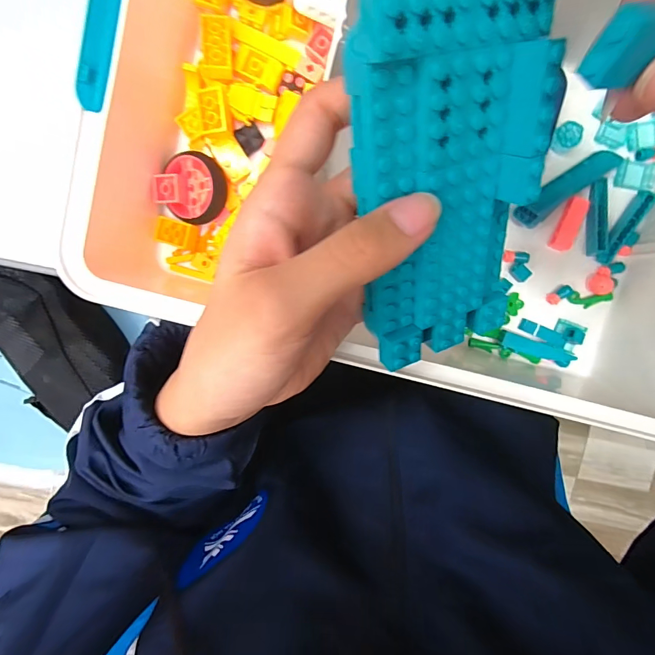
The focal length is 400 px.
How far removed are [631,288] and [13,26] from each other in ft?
1.453

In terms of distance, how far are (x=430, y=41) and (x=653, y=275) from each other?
0.674ft

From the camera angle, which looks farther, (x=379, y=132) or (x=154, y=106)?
(x=154, y=106)

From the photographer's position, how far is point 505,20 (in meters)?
0.118

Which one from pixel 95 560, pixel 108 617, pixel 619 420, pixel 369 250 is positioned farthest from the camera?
pixel 95 560

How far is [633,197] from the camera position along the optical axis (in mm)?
248

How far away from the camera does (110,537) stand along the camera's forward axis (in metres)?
0.246

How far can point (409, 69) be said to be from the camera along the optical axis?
0.118m

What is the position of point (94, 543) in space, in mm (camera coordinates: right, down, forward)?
(-140, 131, 242)

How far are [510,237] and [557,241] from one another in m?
0.028

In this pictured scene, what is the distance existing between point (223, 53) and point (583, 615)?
33.9 cm

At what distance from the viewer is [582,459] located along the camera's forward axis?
89.2 cm

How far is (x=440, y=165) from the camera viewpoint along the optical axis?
0.432 ft

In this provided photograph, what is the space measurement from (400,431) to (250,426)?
0.361 feet

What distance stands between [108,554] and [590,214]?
0.363 metres

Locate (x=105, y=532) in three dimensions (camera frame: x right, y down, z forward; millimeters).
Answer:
(-135, 126, 246)

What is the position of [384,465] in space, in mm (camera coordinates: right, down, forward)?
(38, 91, 261)

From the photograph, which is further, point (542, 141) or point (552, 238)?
point (552, 238)

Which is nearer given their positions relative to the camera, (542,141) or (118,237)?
(542,141)

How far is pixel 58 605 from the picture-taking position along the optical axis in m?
0.227

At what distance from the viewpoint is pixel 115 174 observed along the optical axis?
204mm

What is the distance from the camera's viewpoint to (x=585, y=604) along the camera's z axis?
0.178m

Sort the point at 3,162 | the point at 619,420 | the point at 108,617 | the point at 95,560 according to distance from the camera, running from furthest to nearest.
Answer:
the point at 3,162 → the point at 95,560 → the point at 108,617 → the point at 619,420
